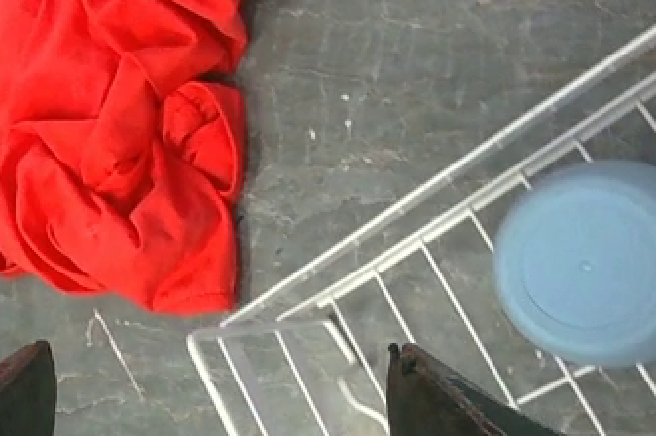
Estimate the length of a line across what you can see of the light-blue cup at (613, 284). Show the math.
Actual span ≈ 5.9 cm
Opposite edges: (613, 161), (613, 365)
Apparent span = 365 - 161 = 204 px
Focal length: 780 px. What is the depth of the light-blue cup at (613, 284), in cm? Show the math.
Distance from the camera = focal length * actual span / apparent span = 780 * 5.9 / 204 = 22.6 cm
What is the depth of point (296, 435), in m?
0.437
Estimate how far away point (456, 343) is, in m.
0.390
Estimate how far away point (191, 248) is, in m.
0.439
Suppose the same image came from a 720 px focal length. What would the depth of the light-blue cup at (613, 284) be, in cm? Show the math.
Distance from the camera = focal length * actual span / apparent span = 720 * 5.9 / 204 = 20.8 cm
